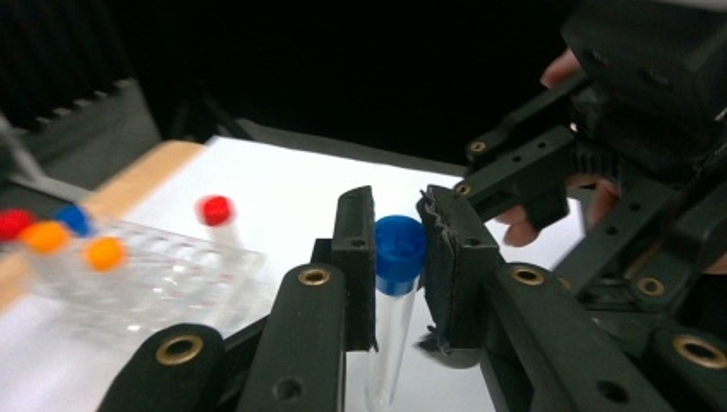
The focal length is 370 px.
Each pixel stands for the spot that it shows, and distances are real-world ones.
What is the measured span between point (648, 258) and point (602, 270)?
13mm

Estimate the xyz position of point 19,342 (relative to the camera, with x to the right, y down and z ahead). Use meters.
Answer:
(-0.286, 0.114, 0.309)

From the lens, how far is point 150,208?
43.7cm

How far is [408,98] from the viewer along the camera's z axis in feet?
3.462

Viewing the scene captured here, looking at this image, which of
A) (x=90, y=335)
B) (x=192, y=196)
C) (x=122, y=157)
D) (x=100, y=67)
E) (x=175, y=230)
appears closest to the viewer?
(x=90, y=335)

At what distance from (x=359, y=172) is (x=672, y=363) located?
437 millimetres

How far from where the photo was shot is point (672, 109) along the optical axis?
0.119 metres

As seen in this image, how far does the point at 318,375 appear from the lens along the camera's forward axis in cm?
4.8

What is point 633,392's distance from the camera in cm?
4.5

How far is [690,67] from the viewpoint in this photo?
101 mm

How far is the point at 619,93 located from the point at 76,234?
32.4 centimetres

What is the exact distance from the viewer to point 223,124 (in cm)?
146.0

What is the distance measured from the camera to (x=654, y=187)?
11.5 cm

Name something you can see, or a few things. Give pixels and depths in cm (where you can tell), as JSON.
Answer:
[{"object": "tube", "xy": [393, 302]}, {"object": "blue cap", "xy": [400, 242], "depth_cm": 9.0}]

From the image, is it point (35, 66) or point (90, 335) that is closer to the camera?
point (90, 335)

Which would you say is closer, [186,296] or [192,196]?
[186,296]

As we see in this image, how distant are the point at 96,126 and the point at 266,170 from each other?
190.3 cm

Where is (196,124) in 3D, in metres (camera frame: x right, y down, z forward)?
(-0.658, -0.323, 1.470)
